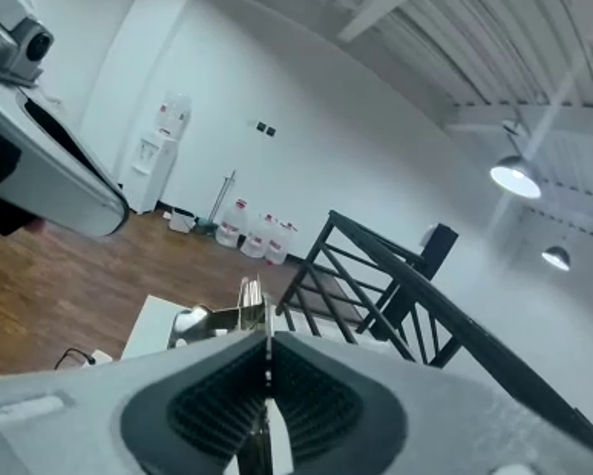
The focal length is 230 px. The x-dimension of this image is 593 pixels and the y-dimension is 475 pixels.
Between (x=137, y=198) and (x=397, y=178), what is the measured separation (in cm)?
328.2

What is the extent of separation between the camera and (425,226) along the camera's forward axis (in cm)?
351.0

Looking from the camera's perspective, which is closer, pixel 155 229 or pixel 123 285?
pixel 123 285

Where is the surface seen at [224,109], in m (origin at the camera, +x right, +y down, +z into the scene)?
(-0.791, -1.434, 2.299)

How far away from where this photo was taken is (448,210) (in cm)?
354.8

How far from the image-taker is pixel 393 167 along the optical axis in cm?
300.3

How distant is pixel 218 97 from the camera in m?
2.227

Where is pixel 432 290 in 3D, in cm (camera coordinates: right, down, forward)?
(46.8, 18.4, 74.6)

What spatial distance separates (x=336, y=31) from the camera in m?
2.100

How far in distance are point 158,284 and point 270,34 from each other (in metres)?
2.762

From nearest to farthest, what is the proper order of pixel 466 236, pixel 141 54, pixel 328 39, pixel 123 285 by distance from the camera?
pixel 123 285 < pixel 141 54 < pixel 328 39 < pixel 466 236

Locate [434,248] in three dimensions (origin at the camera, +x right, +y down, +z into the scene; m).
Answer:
(1.231, 0.114, 1.951)

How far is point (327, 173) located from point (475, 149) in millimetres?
2687

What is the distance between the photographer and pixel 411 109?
8.977 ft

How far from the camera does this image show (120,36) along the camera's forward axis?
1559 millimetres

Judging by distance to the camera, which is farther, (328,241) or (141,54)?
(328,241)

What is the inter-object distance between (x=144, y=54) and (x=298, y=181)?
7.535ft

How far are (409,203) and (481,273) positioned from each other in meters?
3.016

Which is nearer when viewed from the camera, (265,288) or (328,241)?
(265,288)

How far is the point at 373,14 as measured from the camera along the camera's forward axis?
1521 millimetres

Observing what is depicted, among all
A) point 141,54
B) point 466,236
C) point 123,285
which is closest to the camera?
point 123,285

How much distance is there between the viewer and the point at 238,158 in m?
2.546

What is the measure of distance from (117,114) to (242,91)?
1457mm
